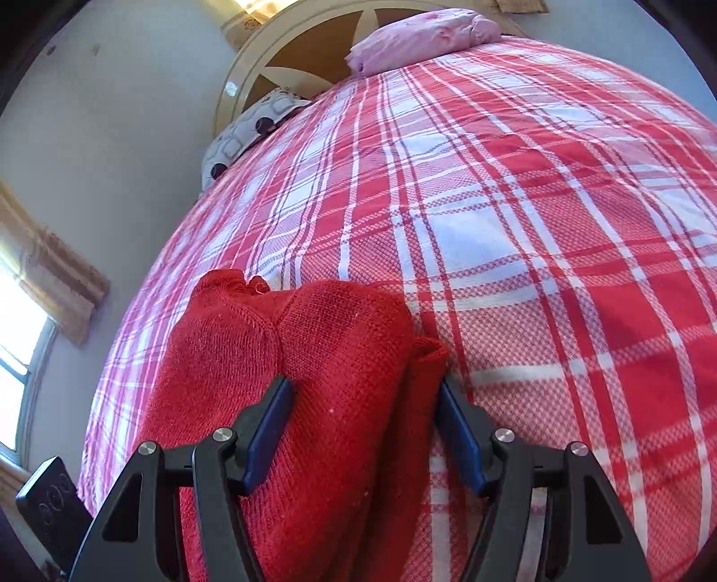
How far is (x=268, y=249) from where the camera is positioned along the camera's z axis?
26.4 centimetres

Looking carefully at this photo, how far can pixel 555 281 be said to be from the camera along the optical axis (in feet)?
0.342

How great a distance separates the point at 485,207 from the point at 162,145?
2196mm

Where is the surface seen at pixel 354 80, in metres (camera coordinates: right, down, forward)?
(-0.025, -0.887, 0.796)

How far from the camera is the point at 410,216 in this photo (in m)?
0.176

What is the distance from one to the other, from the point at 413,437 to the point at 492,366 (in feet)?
0.140

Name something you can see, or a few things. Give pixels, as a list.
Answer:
- dark box (49, 502)

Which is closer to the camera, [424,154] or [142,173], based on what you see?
[424,154]

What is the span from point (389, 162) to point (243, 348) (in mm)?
218

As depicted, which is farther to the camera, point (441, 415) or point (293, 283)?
point (293, 283)

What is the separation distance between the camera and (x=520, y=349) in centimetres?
10.0

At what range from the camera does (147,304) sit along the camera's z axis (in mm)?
504

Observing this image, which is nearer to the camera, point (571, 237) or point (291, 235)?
point (571, 237)

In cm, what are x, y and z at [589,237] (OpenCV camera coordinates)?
(11.9, -3.7, 10.3)

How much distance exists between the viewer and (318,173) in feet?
1.062

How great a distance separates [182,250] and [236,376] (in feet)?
2.063

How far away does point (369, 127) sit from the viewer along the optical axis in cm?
34.2

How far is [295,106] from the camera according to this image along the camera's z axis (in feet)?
2.833
